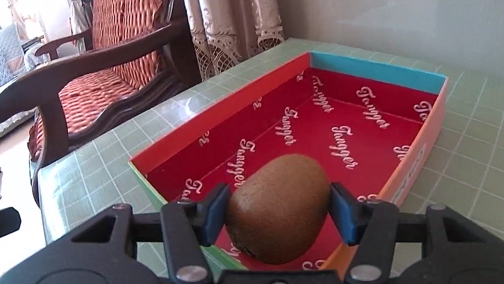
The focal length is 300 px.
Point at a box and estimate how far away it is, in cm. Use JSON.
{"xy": [369, 120], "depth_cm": 30.6}
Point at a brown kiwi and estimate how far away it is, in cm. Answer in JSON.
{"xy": [276, 215], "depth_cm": 10.7}
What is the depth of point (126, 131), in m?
0.367
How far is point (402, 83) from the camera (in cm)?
28.3
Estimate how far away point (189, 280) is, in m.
0.053
